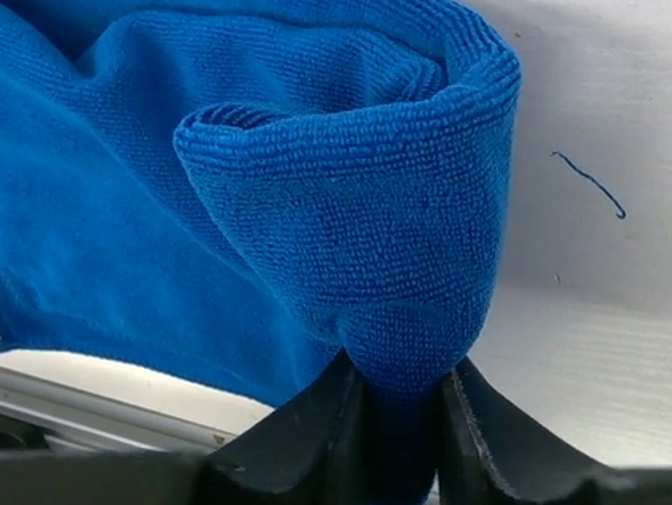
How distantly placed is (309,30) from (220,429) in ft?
0.642

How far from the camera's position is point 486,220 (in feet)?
0.376

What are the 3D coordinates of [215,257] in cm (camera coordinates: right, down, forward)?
(-3.7, 0.2, 20.3)

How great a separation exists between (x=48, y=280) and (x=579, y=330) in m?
0.199

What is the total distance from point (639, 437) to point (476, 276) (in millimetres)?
100

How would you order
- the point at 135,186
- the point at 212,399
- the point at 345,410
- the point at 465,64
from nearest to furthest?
1. the point at 345,410
2. the point at 465,64
3. the point at 135,186
4. the point at 212,399

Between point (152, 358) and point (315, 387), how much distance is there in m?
0.161

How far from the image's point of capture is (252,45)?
0.516 feet

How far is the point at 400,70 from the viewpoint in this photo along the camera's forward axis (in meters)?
0.138

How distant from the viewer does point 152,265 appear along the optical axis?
0.225 meters

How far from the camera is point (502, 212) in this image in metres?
0.120

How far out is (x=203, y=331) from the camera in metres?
0.228

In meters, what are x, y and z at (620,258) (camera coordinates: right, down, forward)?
(0.072, 0.002, 0.151)

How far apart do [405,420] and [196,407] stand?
182mm

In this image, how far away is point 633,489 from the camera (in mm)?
34

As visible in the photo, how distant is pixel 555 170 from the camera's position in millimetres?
149

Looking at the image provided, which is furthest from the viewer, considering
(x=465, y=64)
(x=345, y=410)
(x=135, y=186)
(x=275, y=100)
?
(x=135, y=186)

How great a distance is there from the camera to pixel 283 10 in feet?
0.504

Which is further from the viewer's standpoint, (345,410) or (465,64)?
(465,64)

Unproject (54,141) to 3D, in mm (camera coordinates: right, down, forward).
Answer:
(-90, -35, 212)

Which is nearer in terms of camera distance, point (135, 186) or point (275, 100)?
point (275, 100)

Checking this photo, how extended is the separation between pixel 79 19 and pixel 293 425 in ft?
0.474

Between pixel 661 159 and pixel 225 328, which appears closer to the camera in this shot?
pixel 661 159
